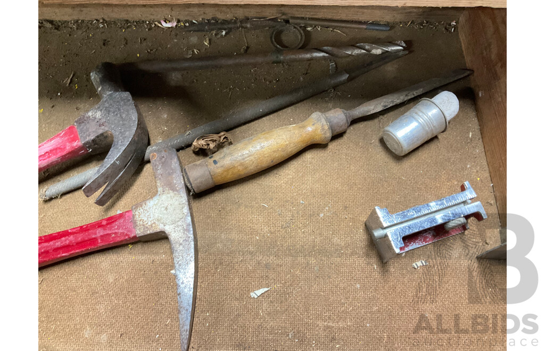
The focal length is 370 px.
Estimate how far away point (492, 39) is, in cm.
37.5
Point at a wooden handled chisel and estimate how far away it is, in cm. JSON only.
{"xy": [295, 139], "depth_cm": 34.9}
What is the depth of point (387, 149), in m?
0.377
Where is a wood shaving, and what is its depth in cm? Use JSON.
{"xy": [210, 141], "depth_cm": 36.1}
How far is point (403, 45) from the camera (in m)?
0.418
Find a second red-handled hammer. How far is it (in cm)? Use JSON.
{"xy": [142, 228], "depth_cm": 32.6}
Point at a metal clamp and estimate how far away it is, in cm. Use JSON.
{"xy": [423, 223], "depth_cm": 31.2}
